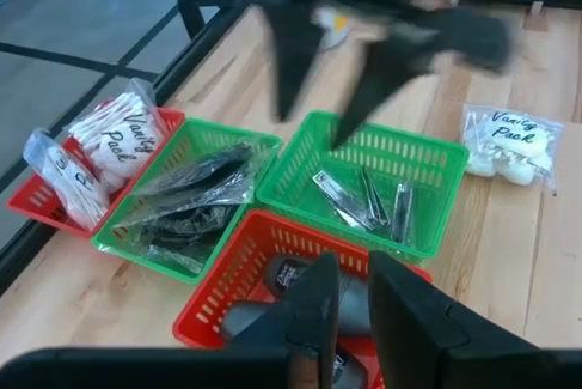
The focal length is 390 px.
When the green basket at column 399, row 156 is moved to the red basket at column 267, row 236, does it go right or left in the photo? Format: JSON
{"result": "left"}
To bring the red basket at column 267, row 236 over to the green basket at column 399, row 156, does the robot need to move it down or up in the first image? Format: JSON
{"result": "up"}
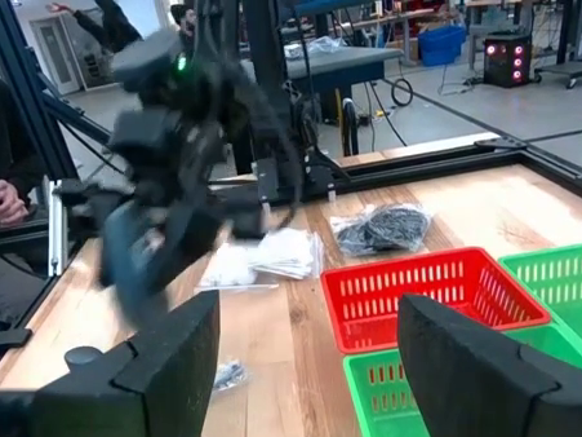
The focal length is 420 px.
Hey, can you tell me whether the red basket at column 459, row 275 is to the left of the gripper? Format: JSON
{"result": false}
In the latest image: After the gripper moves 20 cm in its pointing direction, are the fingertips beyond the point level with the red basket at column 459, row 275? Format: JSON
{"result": false}
